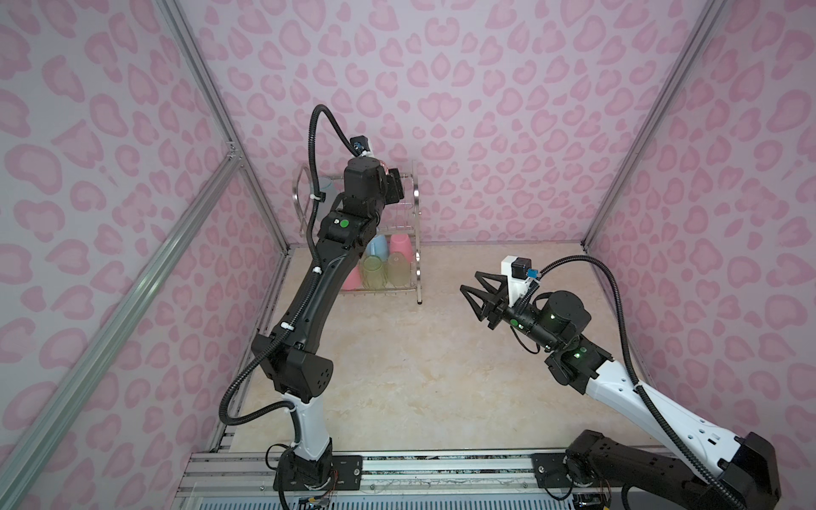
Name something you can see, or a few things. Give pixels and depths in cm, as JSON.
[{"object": "aluminium base rail", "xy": [412, 476], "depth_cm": 75.1}, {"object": "left aluminium frame beam", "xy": [233, 160], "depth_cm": 90.7}]
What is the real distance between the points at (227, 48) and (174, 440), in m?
0.94
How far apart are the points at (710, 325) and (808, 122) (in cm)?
43.9
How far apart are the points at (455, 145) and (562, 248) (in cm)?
58.1
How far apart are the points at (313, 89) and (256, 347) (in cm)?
70.8
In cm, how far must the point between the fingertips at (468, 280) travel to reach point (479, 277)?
2.8
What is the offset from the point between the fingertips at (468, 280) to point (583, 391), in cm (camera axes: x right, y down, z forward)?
17.5, 18.5, -13.1
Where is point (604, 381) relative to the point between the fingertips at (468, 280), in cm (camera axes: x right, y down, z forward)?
19.1, 15.6, -16.6
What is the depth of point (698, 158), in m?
0.78
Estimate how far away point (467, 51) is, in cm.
79.3
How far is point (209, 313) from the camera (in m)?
0.85
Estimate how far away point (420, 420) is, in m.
0.83
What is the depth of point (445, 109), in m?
0.90
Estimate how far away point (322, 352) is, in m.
0.96
